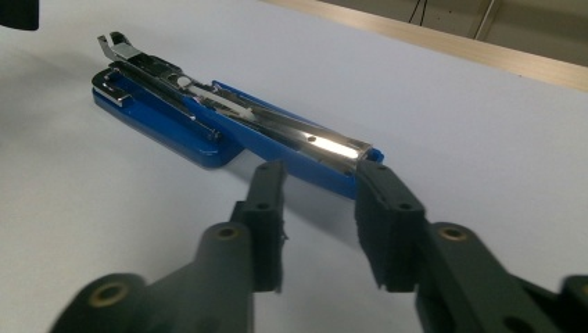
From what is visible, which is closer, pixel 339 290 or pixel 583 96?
pixel 339 290

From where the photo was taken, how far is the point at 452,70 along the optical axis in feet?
0.834

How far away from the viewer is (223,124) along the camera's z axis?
0.162 metres

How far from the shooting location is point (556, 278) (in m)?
0.131

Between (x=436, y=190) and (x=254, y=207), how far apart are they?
0.126 metres

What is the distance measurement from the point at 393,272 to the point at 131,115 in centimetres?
19.1

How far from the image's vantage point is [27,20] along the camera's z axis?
6.49 inches

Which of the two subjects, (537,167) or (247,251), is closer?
(247,251)

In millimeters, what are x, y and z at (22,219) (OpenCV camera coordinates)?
(-139, 28, 154)

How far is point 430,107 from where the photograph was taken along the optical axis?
21.7cm

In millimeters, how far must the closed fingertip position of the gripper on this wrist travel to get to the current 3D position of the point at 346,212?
49

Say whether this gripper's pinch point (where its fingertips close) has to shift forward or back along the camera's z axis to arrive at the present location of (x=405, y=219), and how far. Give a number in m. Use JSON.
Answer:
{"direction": "back", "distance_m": 0.041}

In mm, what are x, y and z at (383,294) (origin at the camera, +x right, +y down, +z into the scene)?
(38, 55, 127)

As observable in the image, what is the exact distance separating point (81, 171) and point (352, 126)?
17.0 centimetres

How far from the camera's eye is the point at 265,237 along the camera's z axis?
2.97 inches

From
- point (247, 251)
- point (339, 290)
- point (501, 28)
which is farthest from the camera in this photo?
point (501, 28)

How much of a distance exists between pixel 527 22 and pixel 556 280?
1336mm

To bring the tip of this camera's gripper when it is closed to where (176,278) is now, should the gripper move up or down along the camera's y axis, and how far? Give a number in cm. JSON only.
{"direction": "down", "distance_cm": 1.8}

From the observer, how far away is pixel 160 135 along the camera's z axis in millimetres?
187

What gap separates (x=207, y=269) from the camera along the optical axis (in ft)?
0.200

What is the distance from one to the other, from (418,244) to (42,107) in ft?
0.879

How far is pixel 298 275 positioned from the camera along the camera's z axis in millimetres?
133

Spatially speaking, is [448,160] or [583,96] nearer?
[448,160]

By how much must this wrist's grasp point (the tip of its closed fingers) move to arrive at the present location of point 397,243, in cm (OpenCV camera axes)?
(1.6, 1.2, -3.9)

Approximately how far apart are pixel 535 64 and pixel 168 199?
1.197ft

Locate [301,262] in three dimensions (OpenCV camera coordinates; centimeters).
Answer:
(0.4, 4.4, 13.7)

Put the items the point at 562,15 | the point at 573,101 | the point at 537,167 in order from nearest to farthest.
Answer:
the point at 537,167, the point at 573,101, the point at 562,15
